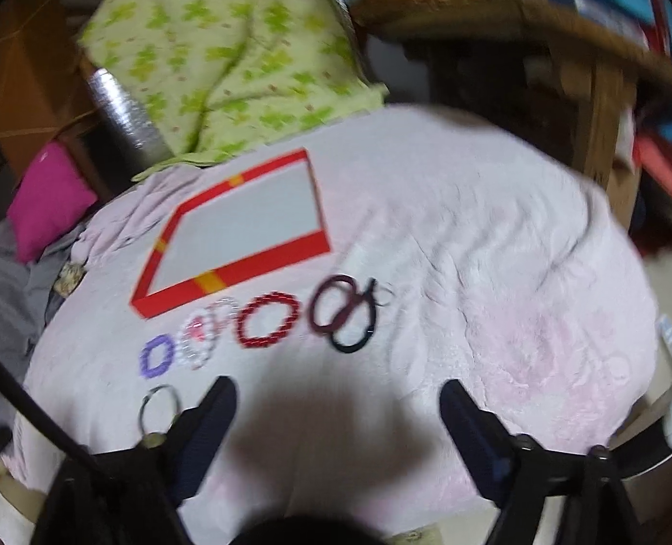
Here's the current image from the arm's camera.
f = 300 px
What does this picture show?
It shows a robot gripper's view of assorted bracelets and bands lying beside a shallow red and white box on a pale cloth-covered surface.
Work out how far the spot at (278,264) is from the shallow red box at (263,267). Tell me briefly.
It's about 17 mm.
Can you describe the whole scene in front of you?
I see a pale, pinkish-white cloth surface with a shallow red-edged box and several bracelets and bands lying on it, including red, white, purple and dark ones. Behind them is a light green cloth with a leafy pattern, with a bright pink cushion to the left and a wooden piece of furniture to the right. Two dark gripper fingers reach in from the bottom of the view.
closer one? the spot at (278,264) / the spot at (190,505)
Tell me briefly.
The nearer one is the spot at (190,505).
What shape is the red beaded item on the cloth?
A round ring
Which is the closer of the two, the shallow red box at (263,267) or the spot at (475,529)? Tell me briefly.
Should be the spot at (475,529).
